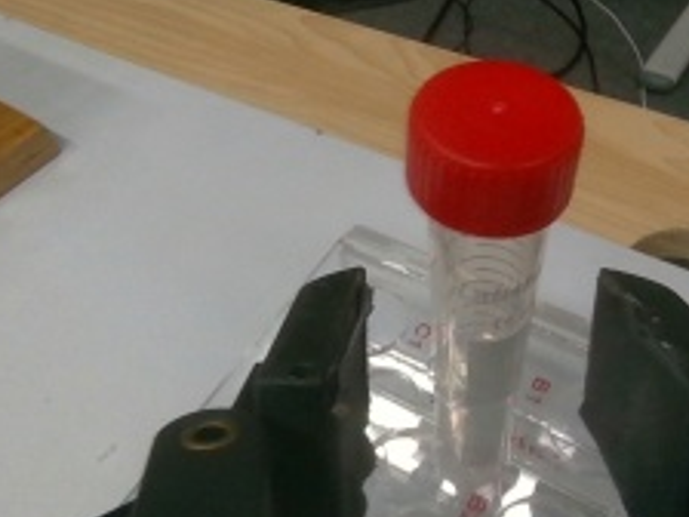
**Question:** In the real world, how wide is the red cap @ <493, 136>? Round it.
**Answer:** It measures about 2 centimetres.

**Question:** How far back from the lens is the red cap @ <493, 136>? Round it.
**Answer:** It's about 7 centimetres away.

